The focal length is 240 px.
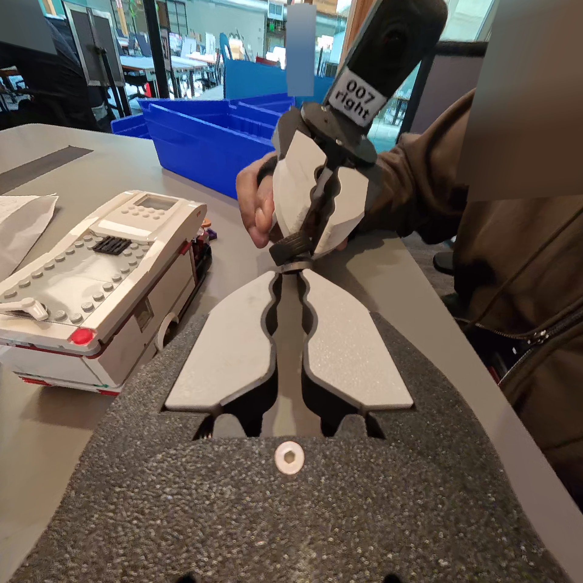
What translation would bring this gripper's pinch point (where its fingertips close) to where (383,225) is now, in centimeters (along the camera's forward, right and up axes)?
(24.8, 14.7, 9.5)

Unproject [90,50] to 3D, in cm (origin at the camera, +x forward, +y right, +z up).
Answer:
(127.3, -104.9, 125.4)

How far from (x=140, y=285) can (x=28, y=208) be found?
9.80 inches

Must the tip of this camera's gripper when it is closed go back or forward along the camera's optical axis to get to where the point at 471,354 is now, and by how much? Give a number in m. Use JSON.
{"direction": "forward", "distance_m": 0.097}

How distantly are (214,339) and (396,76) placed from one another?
216 mm

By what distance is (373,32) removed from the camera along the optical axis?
6.15 inches

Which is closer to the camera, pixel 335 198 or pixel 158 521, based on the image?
pixel 158 521

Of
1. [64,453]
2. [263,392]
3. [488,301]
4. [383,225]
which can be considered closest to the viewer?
[263,392]

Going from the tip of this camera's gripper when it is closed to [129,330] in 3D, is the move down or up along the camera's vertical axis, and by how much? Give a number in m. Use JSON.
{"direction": "down", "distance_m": 0.034}

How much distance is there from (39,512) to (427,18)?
0.34 meters

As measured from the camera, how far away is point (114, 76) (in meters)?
1.41

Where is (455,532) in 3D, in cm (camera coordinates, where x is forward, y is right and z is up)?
(4.1, 2.7, -4.0)

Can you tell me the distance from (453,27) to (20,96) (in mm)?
5048

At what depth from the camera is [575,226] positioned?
0.694ft

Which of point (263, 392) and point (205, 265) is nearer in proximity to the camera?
point (263, 392)

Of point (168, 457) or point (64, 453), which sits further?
point (64, 453)

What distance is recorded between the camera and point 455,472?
51 mm

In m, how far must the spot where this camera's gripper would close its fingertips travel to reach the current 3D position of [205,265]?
0.16

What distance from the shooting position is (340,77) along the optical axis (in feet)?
0.61

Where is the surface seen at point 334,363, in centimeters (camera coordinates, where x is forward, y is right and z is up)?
(7.5, 1.3, -2.2)

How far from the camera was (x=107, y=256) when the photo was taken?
0.16 metres

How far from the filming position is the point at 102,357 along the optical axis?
13.0cm

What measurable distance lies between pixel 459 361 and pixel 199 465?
258 mm

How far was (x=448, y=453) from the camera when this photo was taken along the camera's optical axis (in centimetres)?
5.4

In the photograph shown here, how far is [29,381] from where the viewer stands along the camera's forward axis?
155 millimetres

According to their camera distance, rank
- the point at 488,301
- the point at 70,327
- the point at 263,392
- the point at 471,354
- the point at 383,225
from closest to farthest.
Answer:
1. the point at 263,392
2. the point at 70,327
3. the point at 471,354
4. the point at 488,301
5. the point at 383,225

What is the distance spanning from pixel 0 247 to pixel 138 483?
0.31m
